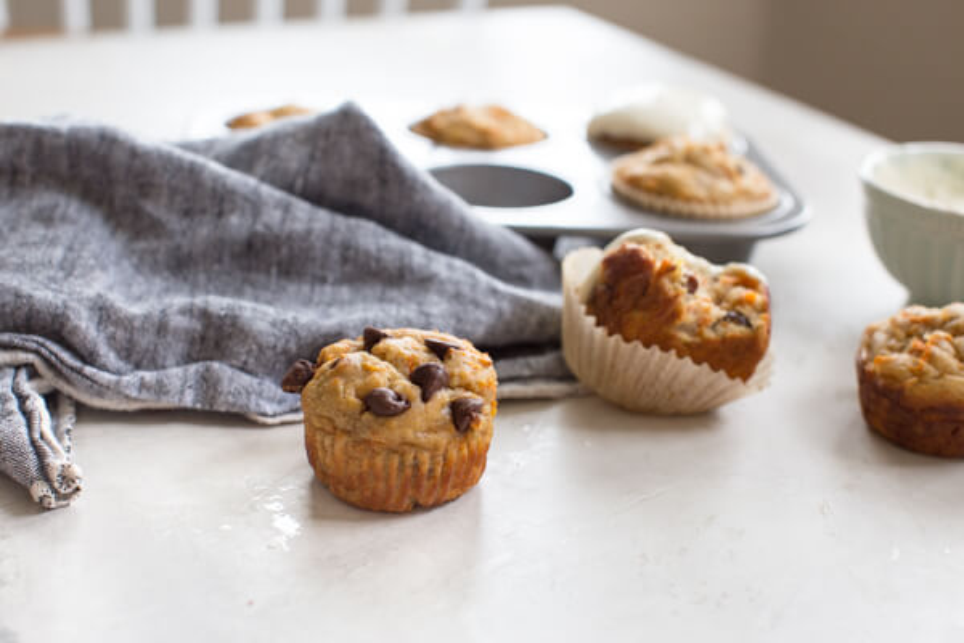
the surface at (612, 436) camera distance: 60.5 centimetres
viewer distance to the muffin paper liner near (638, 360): 60.1 centimetres
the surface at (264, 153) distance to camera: 67.5 centimetres
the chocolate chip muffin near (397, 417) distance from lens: 53.8 centimetres
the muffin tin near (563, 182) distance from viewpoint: 75.9 centimetres
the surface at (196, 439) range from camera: 58.1 centimetres
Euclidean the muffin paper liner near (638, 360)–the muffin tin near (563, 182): 17.9 centimetres
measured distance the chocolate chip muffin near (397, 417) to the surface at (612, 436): 10.5 centimetres
